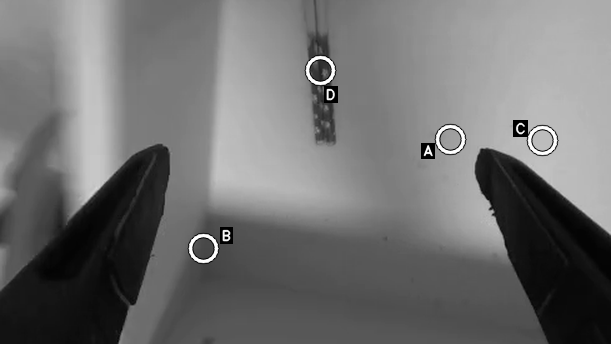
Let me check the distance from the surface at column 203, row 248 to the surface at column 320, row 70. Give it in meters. Best guess: 0.160 metres.
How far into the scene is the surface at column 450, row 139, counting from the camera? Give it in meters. 0.288 metres.
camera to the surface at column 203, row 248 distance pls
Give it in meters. 0.314 metres or so.
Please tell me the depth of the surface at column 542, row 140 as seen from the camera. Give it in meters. Somewhere near 0.283 metres.
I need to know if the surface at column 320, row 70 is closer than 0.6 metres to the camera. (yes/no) Yes.
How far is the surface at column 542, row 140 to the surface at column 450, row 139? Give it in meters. 0.062 metres or so.
